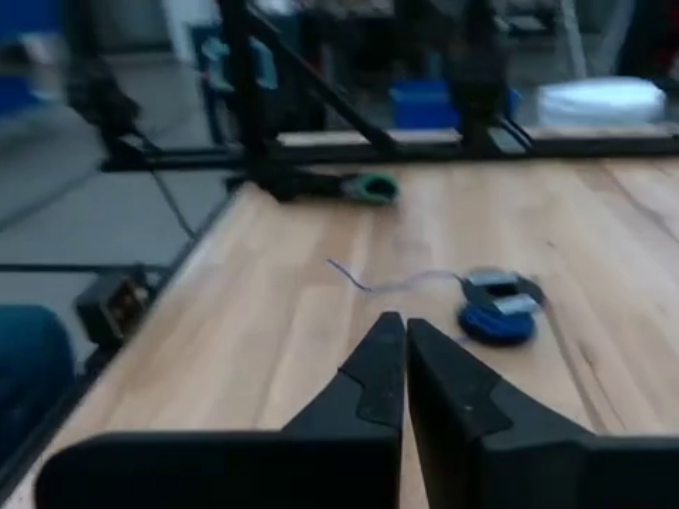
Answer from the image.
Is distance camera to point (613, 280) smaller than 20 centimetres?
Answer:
No.
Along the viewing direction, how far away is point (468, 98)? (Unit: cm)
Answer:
68.1 centimetres.
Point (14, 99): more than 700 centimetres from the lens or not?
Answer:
No.
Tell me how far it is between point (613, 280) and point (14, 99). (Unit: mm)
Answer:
4730 millimetres.
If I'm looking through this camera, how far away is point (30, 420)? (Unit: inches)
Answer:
27.4 inches.
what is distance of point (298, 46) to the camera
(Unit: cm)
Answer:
232.9 centimetres.
